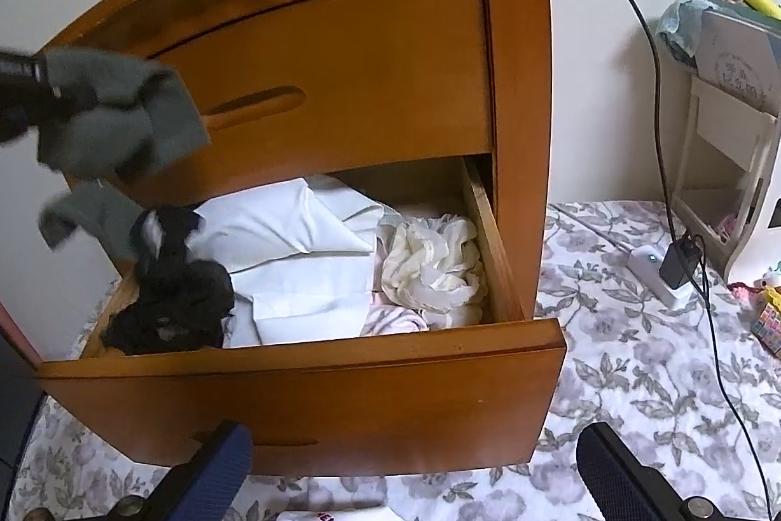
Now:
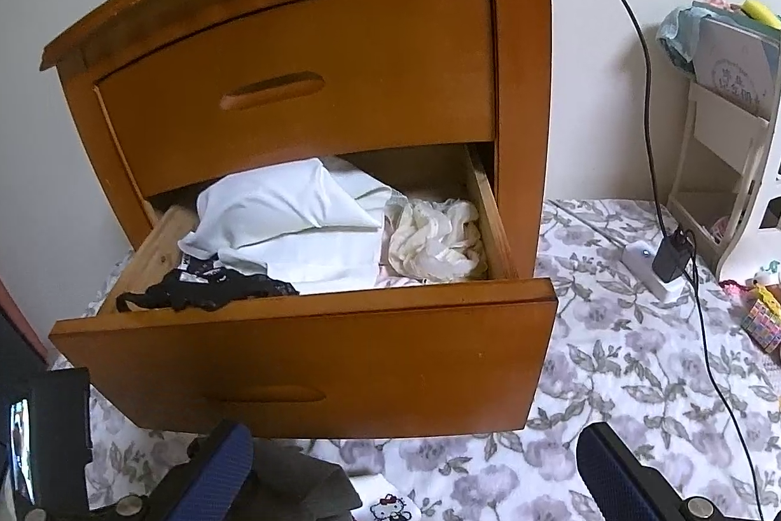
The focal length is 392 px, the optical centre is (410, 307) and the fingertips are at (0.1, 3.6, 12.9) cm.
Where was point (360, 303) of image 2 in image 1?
[353, 353]
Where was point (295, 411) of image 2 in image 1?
[289, 454]
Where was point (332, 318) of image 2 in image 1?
[325, 371]
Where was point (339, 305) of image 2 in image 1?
[330, 355]
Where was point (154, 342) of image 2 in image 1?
[140, 389]
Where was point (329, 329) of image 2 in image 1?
[321, 380]
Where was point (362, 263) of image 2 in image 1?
[353, 291]
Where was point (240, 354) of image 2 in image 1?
[227, 402]
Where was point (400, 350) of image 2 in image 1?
[395, 400]
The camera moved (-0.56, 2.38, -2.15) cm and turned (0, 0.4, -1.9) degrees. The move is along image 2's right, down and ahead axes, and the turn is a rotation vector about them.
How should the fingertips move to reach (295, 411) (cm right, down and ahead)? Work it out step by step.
Match in image 1: (289, 454)
Lens distortion: too large to triangulate
Estimated depth ≈ 27.5 cm
Right of the camera ≈ -8.6 cm
Down from the camera ≈ 7.7 cm
Offset = (right, down, depth) - fingertips = (-8.6, 7.7, 27.5) - (0.1, 3.6, 12.9) = (-8.7, 4.1, 14.6) cm
Between the fingers? no
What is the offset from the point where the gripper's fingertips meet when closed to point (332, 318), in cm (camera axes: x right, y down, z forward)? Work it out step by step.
Match in image 1: (325, 371)
Lens distortion: small
Corrected for the turn = (325, 371) rotated by (0, -0.4, 1.9) degrees = (320, 368)
Disparity in y = 368 - 318 = 50 px
Pixels from centre = 368 - 307 = 61 px
Depth = (focal length * move down - pixels from centre * move ahead) / disparity = (392 * 2.38 - 61 * (-2.15)) / 50 = (932.96 - (-131.15)) / 50 = 1064.11 / 50 = 21.3 cm
Right of the camera = (x - centre x) * depth / focal length = (332 - 410) * 21.3 / 392 = -4.2 cm
Down from the camera = (y - centre y) * depth / focal length = (318 - 307) * 21.3 / 392 = 0.6 cm
Offset = (right, down, depth) - fingertips = (-4.2, 0.6, 21.3) - (0.1, 3.6, 12.9) = (-4.3, -3.0, 8.4) cm
Between the fingers? no
